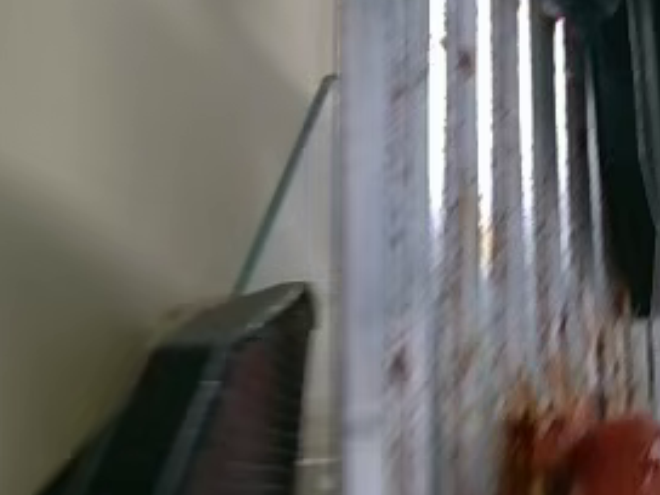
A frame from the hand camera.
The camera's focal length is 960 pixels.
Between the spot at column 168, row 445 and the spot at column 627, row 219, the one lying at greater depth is the spot at column 627, row 219.
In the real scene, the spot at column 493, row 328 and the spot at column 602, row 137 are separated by 50 millimetres, point to point.
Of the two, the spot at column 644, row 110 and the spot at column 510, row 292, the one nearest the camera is the spot at column 510, row 292.
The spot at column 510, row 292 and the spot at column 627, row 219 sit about 38 millimetres from each other.
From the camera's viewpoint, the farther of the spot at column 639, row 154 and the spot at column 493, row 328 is the spot at column 639, row 154.
